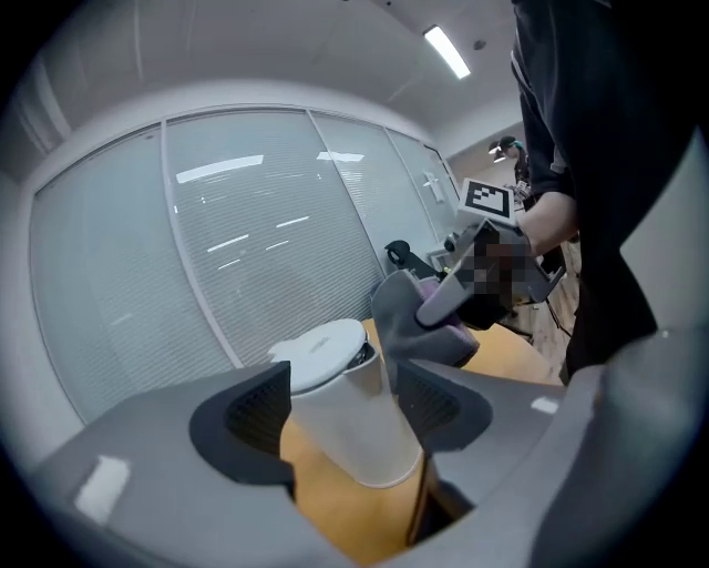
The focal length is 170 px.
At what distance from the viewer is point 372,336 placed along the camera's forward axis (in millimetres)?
656

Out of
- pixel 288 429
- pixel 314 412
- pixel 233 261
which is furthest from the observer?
pixel 233 261

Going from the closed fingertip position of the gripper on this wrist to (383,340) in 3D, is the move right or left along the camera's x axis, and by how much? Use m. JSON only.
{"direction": "right", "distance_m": 0.030}

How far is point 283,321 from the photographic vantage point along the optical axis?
824 mm

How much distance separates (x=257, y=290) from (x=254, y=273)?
0.09m

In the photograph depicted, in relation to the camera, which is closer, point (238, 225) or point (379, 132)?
point (238, 225)

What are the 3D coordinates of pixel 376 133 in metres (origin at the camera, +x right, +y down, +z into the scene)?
(0.257, -1.726, 1.560)

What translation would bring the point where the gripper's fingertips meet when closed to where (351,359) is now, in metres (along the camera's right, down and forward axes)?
(-0.010, 0.018, 0.034)

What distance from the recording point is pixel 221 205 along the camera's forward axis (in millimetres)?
686

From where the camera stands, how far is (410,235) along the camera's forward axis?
1582mm

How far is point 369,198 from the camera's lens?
130.9cm

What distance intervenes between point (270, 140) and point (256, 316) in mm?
1138

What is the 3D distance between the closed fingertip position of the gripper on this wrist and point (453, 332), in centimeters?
9.4

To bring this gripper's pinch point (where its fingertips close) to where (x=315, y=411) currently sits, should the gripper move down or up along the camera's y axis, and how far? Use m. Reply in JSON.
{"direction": "down", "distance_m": 0.070}

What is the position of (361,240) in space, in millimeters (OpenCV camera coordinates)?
(56, -306, 1203)

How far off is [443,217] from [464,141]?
254.2cm

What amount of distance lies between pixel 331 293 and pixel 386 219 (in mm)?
839

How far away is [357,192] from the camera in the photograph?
1.23 m

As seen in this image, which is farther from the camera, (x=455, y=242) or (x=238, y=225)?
(x=238, y=225)

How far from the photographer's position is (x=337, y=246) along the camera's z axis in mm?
1073

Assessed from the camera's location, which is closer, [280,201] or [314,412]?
[314,412]

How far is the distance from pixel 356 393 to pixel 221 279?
2.744 ft

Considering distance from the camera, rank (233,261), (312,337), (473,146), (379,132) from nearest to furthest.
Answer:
(312,337)
(233,261)
(379,132)
(473,146)

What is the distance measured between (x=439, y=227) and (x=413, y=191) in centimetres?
61.4

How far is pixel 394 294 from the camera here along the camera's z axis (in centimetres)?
20.0

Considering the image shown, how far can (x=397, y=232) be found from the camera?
1.46 meters

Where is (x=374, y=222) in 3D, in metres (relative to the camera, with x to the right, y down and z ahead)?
(0.170, -0.480, 1.300)
